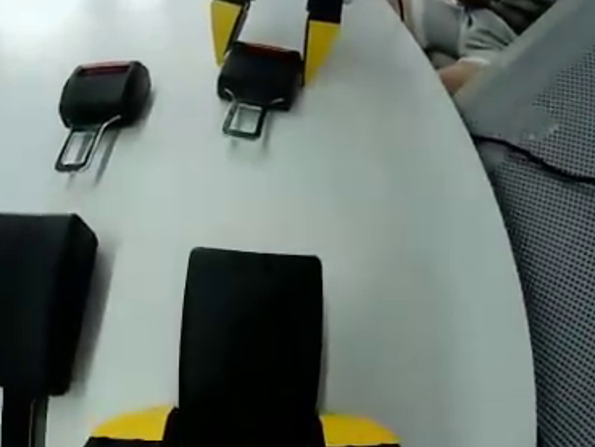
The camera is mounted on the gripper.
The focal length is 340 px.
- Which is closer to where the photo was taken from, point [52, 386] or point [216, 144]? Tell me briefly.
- Point [52, 386] is the nearer one.
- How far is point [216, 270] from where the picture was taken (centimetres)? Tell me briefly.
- The depth is 11.6cm.
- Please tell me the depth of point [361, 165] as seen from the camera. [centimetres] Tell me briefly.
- 19.8cm, roughly.
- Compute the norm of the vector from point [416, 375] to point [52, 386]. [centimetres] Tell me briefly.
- Roughly 15.6cm in a straight line.
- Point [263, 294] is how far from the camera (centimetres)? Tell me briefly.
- Looks like 11.4cm.
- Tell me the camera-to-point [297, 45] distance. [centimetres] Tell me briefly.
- Estimated at 25.7cm.
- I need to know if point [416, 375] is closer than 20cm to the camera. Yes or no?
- Yes
